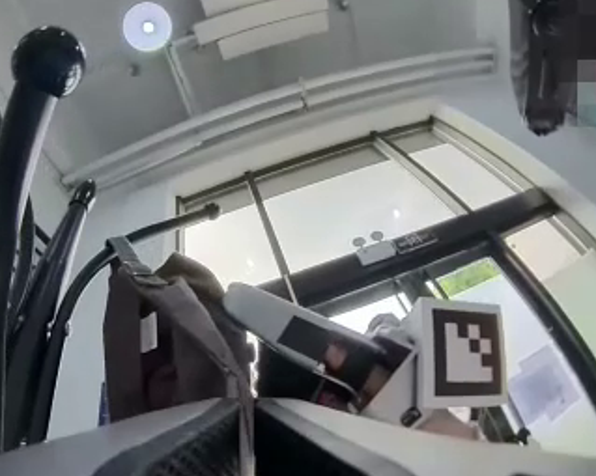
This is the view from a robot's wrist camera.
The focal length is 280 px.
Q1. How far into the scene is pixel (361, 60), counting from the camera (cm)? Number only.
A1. 396.7

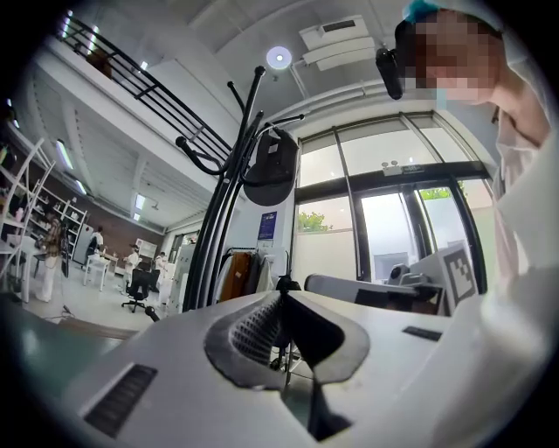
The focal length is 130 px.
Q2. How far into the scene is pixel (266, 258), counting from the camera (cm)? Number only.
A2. 140.9

